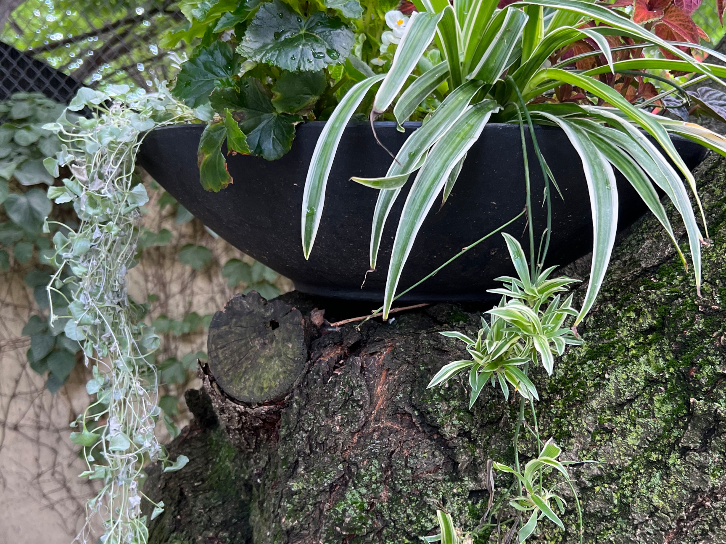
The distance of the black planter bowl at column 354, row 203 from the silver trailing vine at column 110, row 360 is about 0.362 m.
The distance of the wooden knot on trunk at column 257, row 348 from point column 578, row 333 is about 0.279 m.
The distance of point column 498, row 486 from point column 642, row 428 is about 0.122 m.
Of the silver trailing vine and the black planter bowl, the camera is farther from the silver trailing vine.
